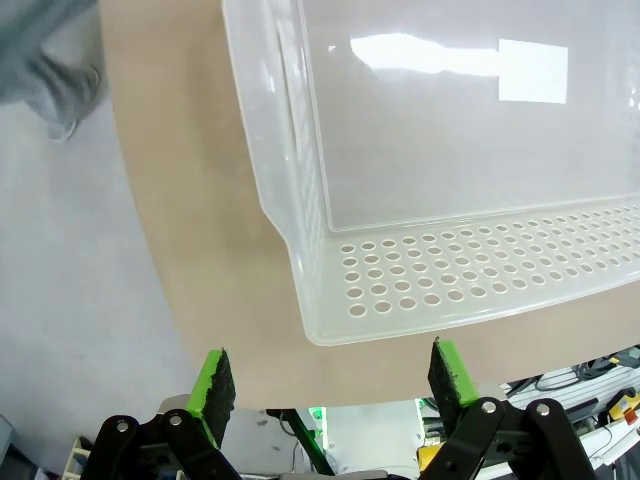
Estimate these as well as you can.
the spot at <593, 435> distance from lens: 708mm
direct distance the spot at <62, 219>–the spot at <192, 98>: 1295mm
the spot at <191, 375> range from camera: 1588mm
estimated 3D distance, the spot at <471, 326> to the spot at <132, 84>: 287mm
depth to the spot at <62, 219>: 1108mm
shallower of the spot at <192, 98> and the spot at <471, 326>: the spot at <192, 98>
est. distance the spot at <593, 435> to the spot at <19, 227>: 2132mm
